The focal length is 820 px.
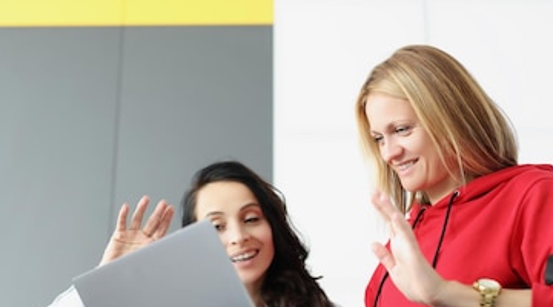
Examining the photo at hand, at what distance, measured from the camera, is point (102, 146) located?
116 inches

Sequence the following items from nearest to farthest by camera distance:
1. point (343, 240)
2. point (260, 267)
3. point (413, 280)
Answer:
point (413, 280), point (260, 267), point (343, 240)

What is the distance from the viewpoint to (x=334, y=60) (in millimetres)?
3022

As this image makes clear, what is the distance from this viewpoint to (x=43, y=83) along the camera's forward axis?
305 cm

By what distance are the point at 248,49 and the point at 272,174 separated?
0.51 m

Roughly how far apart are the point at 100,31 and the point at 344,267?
50.5 inches

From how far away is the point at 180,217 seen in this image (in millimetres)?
2761

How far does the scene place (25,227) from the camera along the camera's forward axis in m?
2.83

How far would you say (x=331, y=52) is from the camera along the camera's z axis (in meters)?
3.04

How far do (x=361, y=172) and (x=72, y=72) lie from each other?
112 cm

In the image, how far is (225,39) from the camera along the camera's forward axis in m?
3.10

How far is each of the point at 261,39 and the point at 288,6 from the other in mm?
164

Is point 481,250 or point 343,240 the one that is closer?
point 481,250

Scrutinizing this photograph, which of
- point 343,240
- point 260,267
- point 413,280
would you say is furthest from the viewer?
point 343,240

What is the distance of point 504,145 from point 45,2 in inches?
85.2

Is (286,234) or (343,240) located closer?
(286,234)

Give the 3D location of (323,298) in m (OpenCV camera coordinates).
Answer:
(0.12, 0.36, 2.03)

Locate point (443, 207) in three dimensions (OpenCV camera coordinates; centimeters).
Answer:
(32, 10, 154)

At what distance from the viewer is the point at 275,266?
2107mm

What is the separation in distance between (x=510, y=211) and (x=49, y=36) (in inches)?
87.1

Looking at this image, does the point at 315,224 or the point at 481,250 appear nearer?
the point at 481,250

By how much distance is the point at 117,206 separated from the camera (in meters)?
2.85

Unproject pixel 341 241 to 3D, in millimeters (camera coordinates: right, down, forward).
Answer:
(223, 301, 2766)
